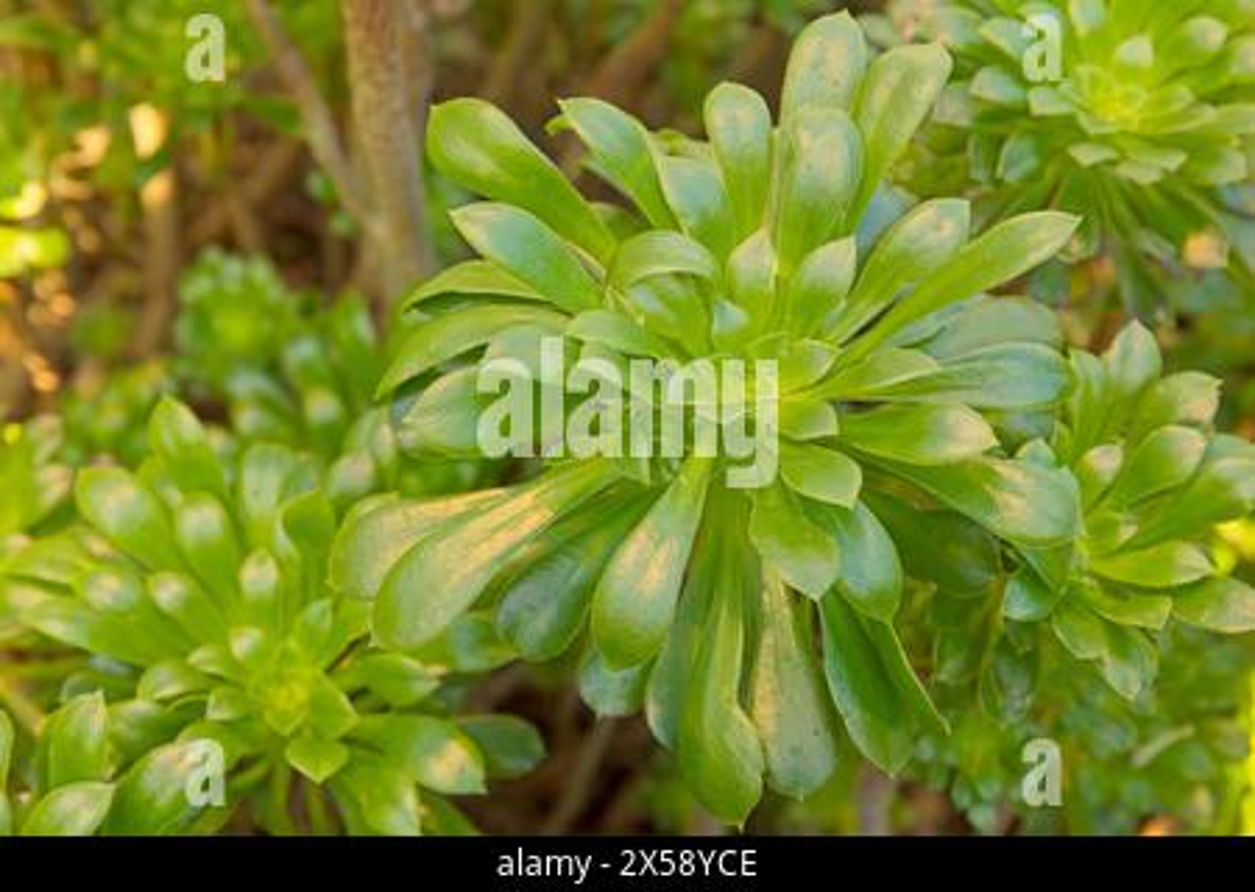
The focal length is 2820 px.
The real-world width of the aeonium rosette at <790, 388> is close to 18.2 cm.
